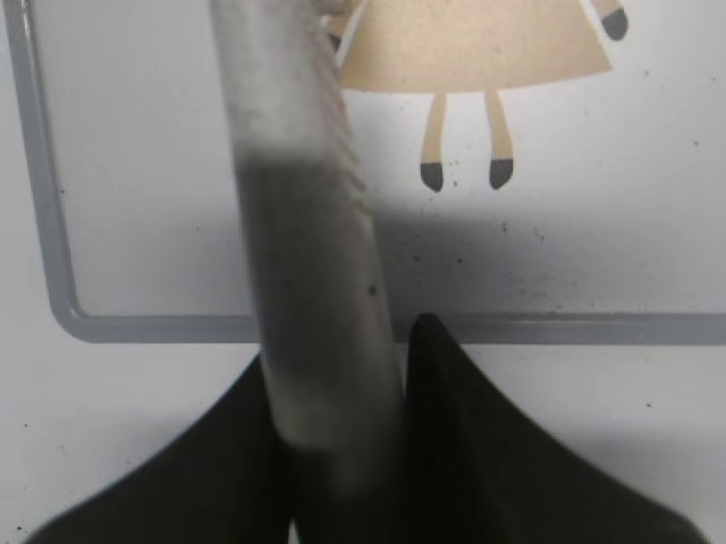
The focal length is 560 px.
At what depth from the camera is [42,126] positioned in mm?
140

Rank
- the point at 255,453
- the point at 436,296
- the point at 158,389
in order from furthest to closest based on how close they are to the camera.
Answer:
the point at 158,389 → the point at 436,296 → the point at 255,453

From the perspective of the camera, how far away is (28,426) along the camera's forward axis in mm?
168

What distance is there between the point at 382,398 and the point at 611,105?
78 mm

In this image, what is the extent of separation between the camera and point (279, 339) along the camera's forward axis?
8.0 cm

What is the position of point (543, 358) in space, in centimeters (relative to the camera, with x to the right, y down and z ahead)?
(4.4, 2.6, 13.6)

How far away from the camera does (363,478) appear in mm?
80

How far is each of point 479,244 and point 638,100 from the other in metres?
0.043

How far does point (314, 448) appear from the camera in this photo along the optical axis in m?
0.080

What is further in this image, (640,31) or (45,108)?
(45,108)

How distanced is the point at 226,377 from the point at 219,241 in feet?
0.131

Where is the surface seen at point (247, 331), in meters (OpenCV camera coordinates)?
(-0.030, 0.021, 0.142)

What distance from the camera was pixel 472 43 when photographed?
0.384ft

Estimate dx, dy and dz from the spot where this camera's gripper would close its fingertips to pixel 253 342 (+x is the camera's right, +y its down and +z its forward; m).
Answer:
(-0.027, -0.002, 0.022)

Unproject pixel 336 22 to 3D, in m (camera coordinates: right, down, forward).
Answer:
(-0.006, -0.050, 0.121)

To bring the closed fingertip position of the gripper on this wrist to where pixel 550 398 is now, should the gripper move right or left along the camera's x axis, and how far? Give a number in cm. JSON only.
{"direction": "right", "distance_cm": 4.7}

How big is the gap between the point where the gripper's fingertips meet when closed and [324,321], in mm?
46

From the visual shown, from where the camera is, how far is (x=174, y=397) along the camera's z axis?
0.515 ft

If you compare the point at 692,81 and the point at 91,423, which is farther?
the point at 91,423

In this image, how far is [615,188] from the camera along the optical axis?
0.389ft

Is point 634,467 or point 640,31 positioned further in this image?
point 634,467

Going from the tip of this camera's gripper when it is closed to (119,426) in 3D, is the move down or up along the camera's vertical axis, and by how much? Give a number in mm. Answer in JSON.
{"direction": "down", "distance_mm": 26}

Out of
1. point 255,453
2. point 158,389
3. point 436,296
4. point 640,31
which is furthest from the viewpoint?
point 158,389

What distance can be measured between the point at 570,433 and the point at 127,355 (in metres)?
0.120

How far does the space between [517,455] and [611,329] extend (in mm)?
65

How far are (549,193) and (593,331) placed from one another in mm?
33

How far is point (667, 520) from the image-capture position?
57 millimetres
